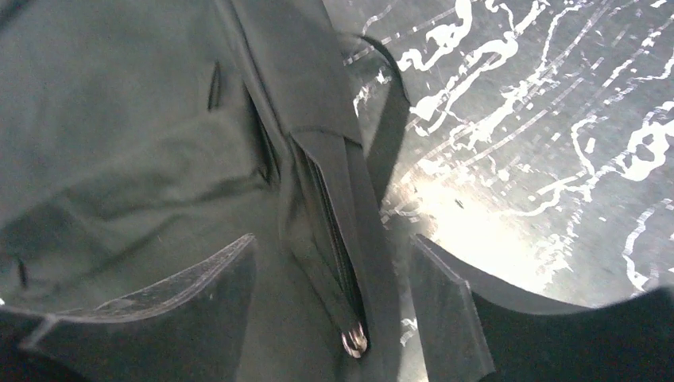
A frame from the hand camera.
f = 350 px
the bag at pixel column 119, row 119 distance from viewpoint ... 0.22 m.
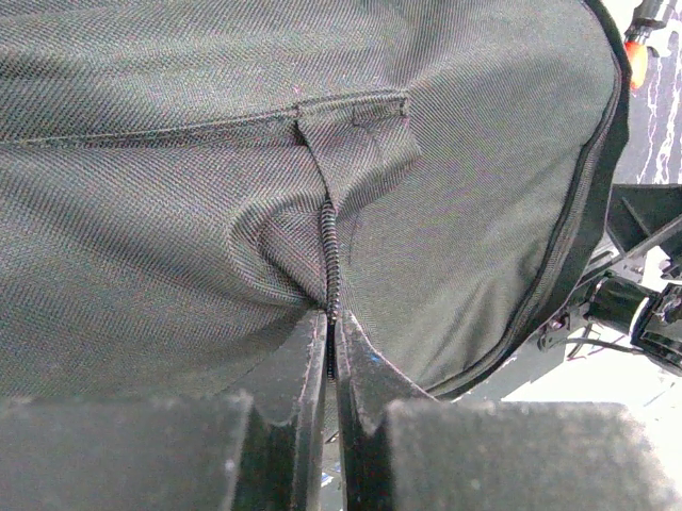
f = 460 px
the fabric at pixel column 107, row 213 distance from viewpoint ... 0.12 m.
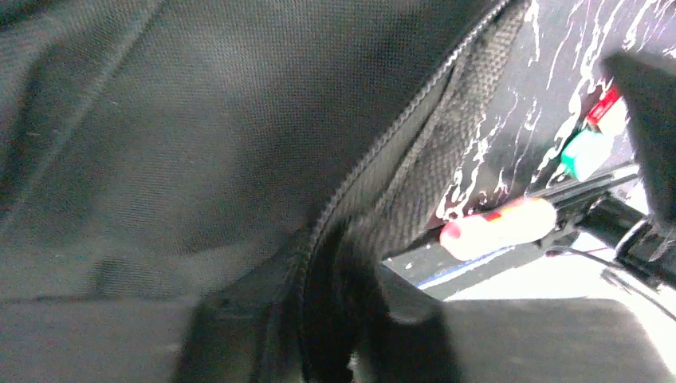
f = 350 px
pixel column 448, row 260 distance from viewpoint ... 0.40 m.
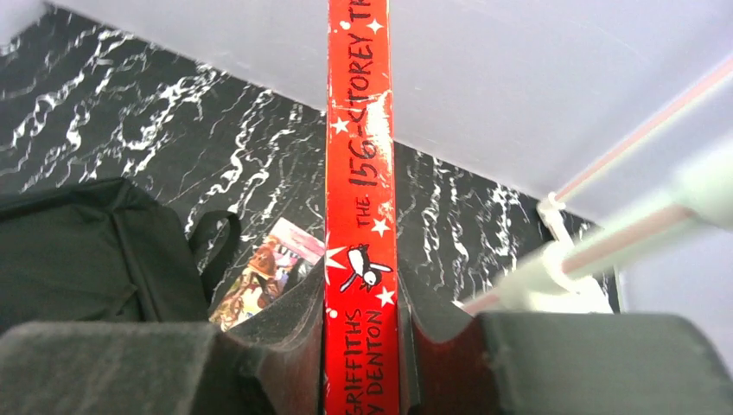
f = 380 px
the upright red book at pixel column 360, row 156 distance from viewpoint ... 0.11 m.
